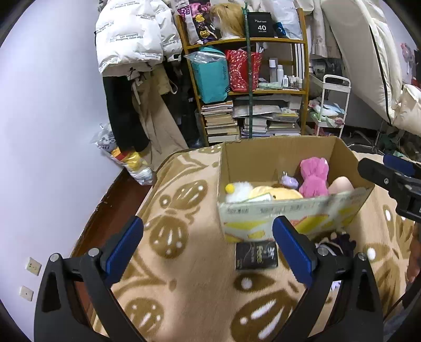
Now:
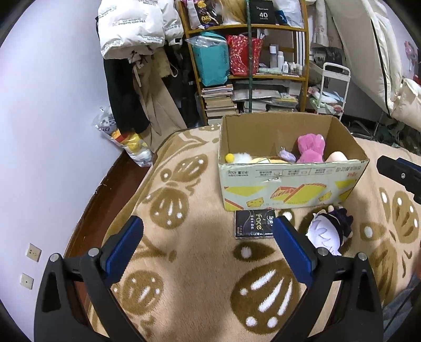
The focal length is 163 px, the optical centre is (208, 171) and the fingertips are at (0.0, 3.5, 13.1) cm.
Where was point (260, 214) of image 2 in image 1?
[260, 246]
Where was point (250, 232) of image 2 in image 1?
[251, 265]
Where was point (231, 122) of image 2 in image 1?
[231, 149]
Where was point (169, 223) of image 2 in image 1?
[168, 252]
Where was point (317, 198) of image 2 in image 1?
[319, 227]
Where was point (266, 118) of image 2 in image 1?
[268, 143]
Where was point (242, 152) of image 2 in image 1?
[243, 180]
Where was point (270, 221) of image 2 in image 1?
[271, 254]
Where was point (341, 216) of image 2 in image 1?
[344, 242]
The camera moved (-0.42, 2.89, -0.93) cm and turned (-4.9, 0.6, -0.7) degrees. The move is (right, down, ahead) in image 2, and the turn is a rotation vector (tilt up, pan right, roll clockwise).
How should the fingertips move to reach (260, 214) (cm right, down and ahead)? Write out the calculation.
Match in image 1: (260, 246)
Lens distortion: too large to triangulate
Depth by eye: about 23.8 cm
Right of the camera: about 8.1 cm
Down from the camera: about 6.6 cm
From the fingertips = (right, down, depth) - fingertips = (8.1, 6.6, 23.8) - (0.0, 3.5, 13.1) = (8.1, 3.1, 10.7) cm
Is that point where the fingertips would close? no
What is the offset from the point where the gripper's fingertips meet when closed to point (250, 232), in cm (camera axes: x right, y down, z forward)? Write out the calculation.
Match in image 1: (251, 265)
Lens distortion: too large to triangulate
Depth by eye: about 21.9 cm
Right of the camera: about 6.2 cm
Down from the camera: about 8.9 cm
From the fingertips = (right, down, depth) - fingertips = (6.2, 8.9, 21.9) - (0.0, 3.5, 13.1) = (6.2, 5.4, 8.8) cm
Is that point where the fingertips would close? no
